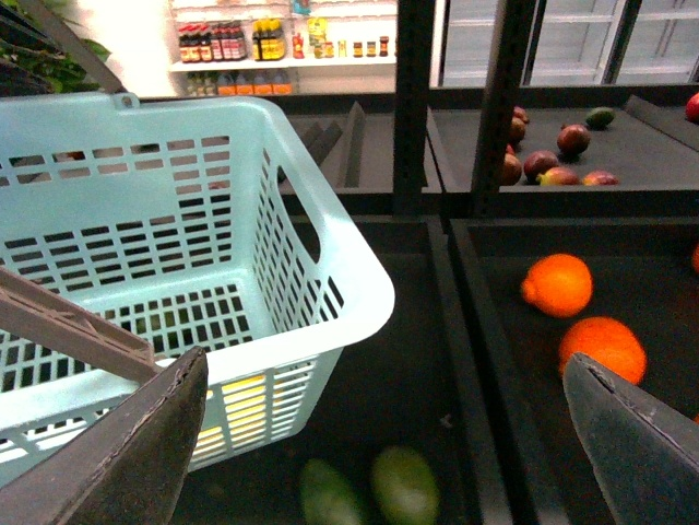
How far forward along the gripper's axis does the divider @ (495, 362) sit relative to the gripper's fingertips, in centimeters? ~28.8 cm
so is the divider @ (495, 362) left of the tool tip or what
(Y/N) N
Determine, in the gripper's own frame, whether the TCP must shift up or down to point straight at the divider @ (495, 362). down
